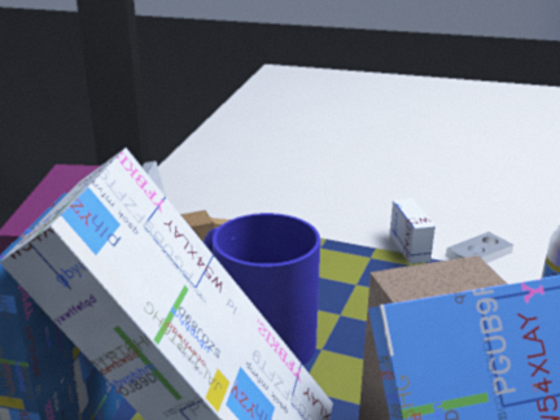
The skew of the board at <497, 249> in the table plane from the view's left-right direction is 34 deg.
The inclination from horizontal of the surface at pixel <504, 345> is 51 deg.
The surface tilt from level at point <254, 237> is 90 deg.
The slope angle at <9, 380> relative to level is 90 deg.
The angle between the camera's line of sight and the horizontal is 27 deg.
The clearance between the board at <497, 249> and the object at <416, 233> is 0.019 meters.
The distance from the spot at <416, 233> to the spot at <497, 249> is 0.092 meters.
